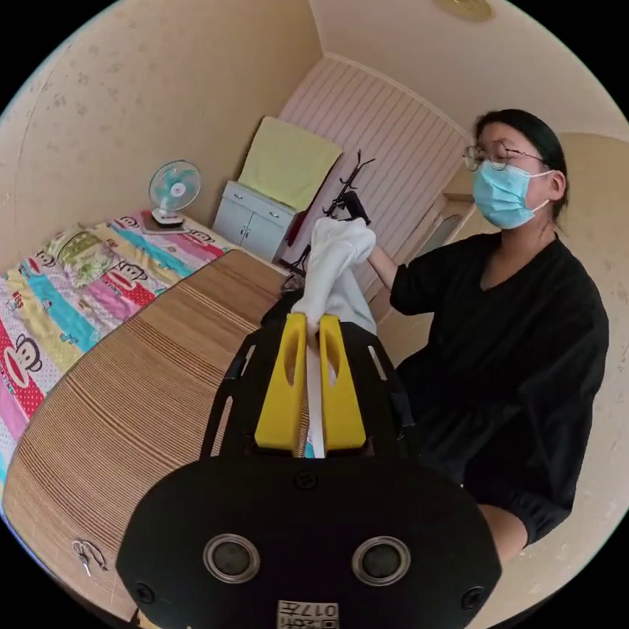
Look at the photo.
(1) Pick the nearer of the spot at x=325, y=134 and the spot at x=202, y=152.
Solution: The spot at x=202, y=152
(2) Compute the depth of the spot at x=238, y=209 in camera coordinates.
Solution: Roughly 2.31 m
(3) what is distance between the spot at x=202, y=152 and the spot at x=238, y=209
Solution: Roughly 0.92 m
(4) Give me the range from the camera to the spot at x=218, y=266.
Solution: Roughly 1.24 m
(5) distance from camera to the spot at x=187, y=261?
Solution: Roughly 1.12 m
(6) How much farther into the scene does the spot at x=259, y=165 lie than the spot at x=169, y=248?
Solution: Roughly 1.03 m
